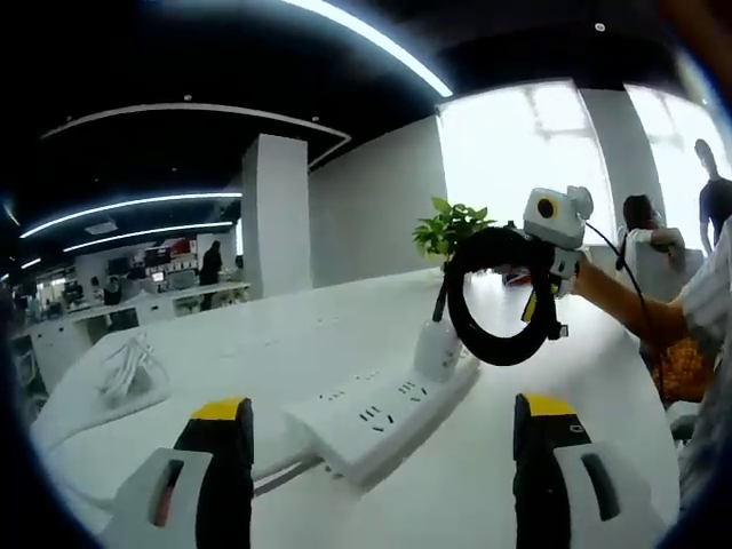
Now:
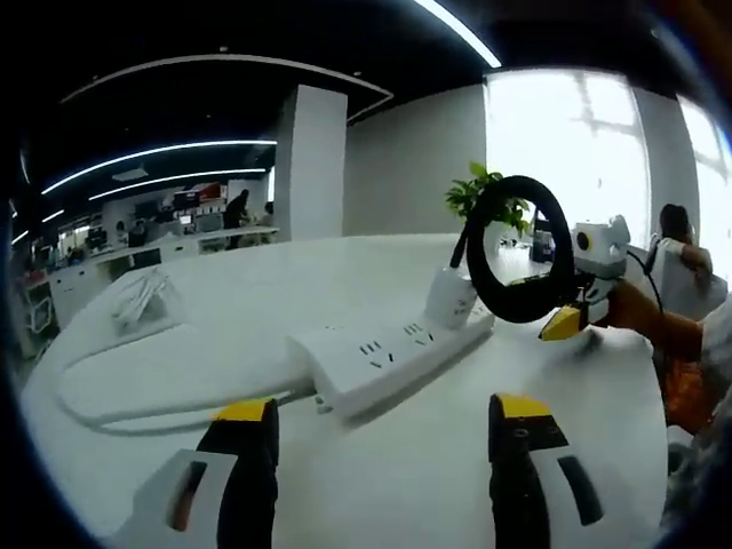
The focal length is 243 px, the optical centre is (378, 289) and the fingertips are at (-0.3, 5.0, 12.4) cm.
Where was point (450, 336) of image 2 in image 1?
[441, 387]
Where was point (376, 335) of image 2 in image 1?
[373, 400]
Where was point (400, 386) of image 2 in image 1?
[402, 443]
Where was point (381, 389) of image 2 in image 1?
[385, 450]
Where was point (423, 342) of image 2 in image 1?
[418, 398]
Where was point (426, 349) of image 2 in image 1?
[421, 404]
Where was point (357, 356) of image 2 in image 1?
[358, 424]
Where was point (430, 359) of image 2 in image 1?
[426, 412]
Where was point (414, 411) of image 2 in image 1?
[420, 463]
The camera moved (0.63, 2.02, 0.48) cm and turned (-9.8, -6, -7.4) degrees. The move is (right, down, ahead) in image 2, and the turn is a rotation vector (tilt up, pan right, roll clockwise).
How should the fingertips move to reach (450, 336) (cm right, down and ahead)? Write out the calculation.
Same point in image 1: (441, 387)
Lens distortion: too large to triangulate
Depth by eye ≈ 20.3 cm
Right of the camera ≈ 6.3 cm
Down from the camera ≈ 4.2 cm
Offset = (right, down, depth) − fingertips = (6.3, 4.2, 20.3) − (-0.3, 5.0, 12.4) = (6.6, -0.8, 7.9) cm
If I closed now, would that point be between the fingertips? no
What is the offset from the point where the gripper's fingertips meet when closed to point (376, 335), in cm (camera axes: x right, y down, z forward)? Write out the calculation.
Same point in image 1: (373, 400)
Lens distortion: too large to triangulate
Depth by eye ≈ 18.9 cm
Right of the camera = (x − centre x) × depth / focal length = (376 − 378) × 18.9 / 243 = -0.2 cm
Down from the camera = (y − centre y) × depth / focal length = (335 − 289) × 18.9 / 243 = 3.6 cm
Offset = (right, down, depth) − fingertips = (-0.2, 3.6, 18.9) − (-0.3, 5.0, 12.4) = (0.1, -1.4, 6.5) cm
If I closed now, would that point be between the fingertips? no
